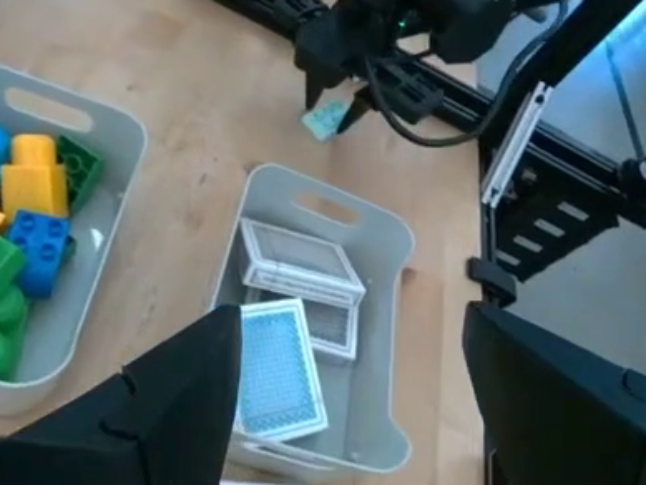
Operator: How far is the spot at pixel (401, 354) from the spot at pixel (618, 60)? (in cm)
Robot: roughly 393.6 cm
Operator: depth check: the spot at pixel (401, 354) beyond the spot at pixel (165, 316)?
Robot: yes
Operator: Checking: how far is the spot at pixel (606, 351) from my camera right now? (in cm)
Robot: I'd estimate 197.3 cm.
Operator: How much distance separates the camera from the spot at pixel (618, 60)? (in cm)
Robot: Depth: 363.3 cm.
